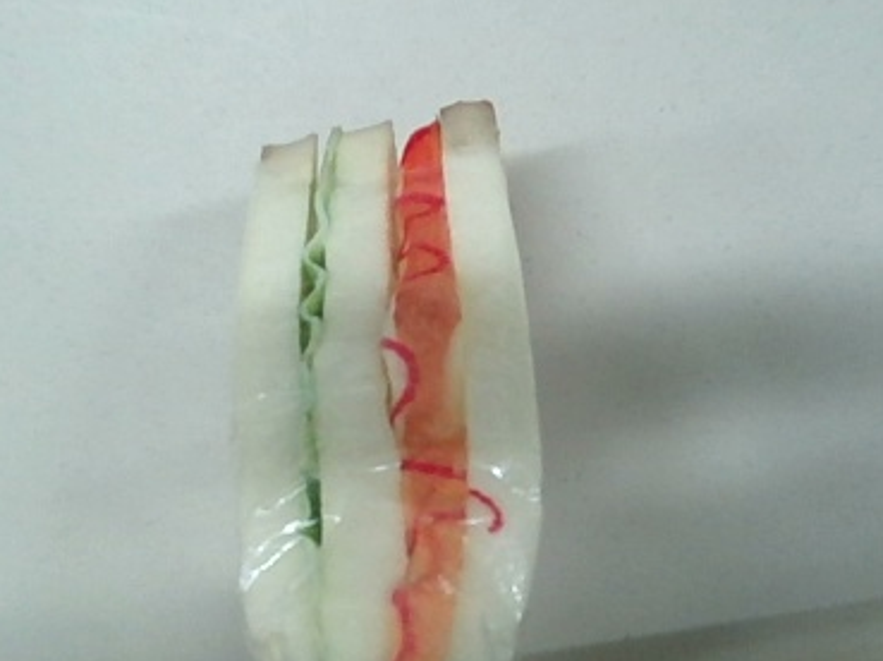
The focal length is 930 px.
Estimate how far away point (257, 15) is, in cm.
22.6
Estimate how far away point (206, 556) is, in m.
0.26
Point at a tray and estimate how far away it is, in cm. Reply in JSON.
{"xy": [812, 149], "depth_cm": 23.4}
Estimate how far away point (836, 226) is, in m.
0.24
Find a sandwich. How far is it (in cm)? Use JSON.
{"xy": [386, 484], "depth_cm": 13.0}
